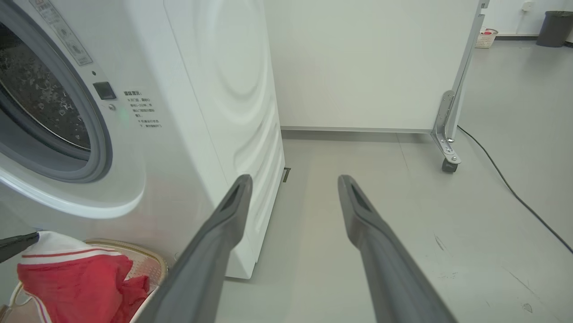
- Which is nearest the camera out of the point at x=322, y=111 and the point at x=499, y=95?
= point at x=322, y=111
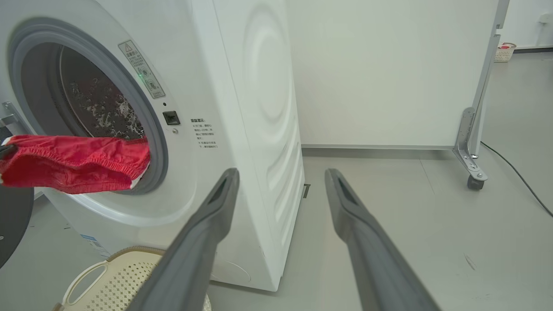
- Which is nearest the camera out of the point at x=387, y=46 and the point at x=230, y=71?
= point at x=230, y=71
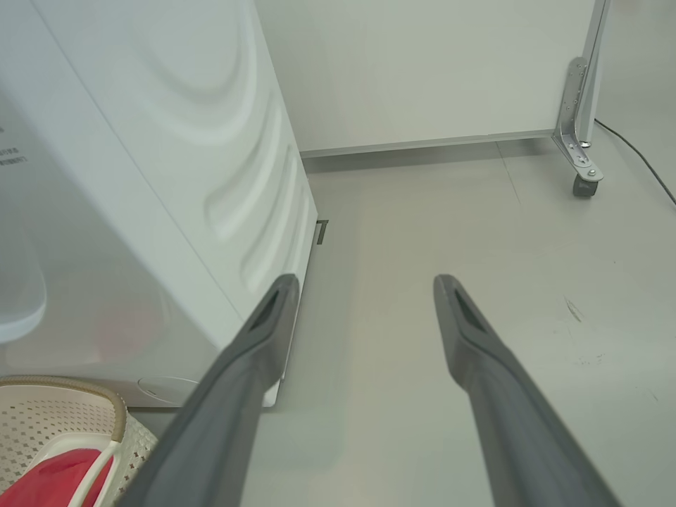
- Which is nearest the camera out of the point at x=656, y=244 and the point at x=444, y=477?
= point at x=444, y=477
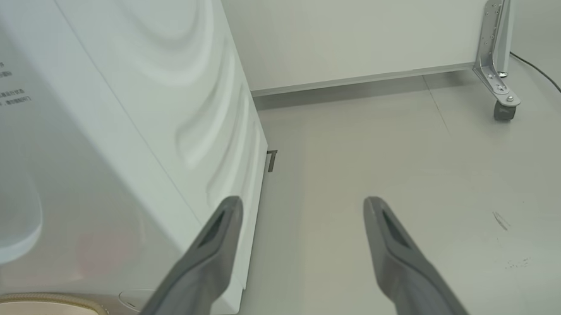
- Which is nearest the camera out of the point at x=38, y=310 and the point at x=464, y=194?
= point at x=38, y=310
